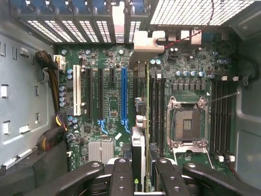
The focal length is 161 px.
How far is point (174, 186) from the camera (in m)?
0.078
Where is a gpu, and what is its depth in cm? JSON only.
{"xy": [138, 153], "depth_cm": 13.8}
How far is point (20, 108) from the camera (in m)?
0.191
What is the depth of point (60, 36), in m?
0.238
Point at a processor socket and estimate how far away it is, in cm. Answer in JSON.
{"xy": [185, 122], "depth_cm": 29.3}
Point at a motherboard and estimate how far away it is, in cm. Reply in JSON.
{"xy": [110, 82], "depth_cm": 28.1}
